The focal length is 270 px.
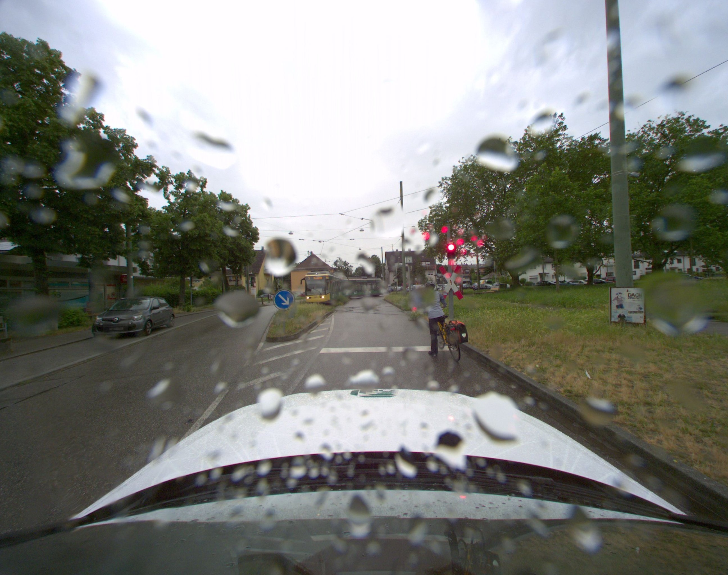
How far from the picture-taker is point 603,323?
253 inches

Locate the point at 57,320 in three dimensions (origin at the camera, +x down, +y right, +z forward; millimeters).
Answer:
(1451, -13286, 11624)

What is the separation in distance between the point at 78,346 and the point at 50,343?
118 cm

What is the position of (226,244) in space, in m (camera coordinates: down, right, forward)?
(-3.56, -12.41, 23.66)

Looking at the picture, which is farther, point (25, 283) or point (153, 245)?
point (153, 245)

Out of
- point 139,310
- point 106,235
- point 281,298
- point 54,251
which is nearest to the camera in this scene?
point 281,298

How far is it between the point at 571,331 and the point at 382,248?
213ft

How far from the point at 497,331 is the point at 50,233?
19.3 meters

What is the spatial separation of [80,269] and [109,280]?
366 centimetres

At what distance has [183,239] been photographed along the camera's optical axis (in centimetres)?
2135

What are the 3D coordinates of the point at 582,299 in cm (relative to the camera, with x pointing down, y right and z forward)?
(69, 1061, 1357)

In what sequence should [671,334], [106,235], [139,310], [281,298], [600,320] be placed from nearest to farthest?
[671,334], [600,320], [281,298], [139,310], [106,235]

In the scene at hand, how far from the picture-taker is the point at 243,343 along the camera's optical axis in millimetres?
8265

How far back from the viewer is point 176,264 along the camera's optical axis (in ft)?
70.5

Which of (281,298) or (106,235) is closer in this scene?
(281,298)

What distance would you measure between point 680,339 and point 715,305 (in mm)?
8181

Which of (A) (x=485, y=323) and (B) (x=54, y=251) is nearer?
(A) (x=485, y=323)

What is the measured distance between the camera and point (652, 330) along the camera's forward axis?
610 centimetres

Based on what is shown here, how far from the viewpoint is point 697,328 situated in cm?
705

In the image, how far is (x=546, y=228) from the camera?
1990cm

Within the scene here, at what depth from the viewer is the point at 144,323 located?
422 inches

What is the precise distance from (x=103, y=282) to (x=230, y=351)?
22522mm

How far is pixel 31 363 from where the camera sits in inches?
271
